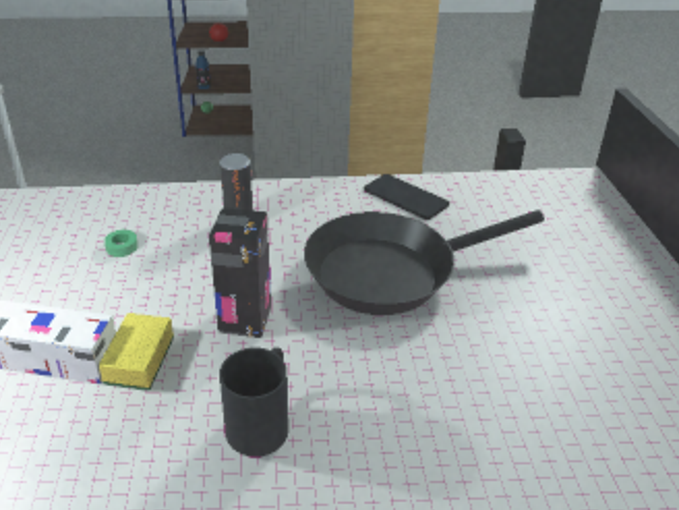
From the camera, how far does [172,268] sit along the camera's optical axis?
1.144 metres

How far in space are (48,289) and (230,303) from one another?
0.334 meters

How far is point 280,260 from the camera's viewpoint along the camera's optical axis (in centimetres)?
117.1

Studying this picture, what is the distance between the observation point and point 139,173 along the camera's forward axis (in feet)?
9.179

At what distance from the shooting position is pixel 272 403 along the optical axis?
0.814 m

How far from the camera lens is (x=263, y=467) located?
851 mm

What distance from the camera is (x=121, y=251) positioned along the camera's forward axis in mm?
1157

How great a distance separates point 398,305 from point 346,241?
0.681 feet

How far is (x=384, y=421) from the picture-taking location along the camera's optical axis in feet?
2.996

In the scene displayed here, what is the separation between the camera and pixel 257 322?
1.003 metres

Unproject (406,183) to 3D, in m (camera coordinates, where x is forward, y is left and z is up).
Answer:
(1.361, -0.130, 0.141)

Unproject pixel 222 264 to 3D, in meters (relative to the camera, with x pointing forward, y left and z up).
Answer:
(0.945, 0.163, -0.013)

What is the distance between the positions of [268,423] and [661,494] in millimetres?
458

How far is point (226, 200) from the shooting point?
1198 mm

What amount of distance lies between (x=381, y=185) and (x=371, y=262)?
239mm

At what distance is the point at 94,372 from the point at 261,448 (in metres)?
0.260

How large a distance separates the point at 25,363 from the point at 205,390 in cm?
25.7

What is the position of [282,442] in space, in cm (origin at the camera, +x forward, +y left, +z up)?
(87.4, 7.3, -23.2)
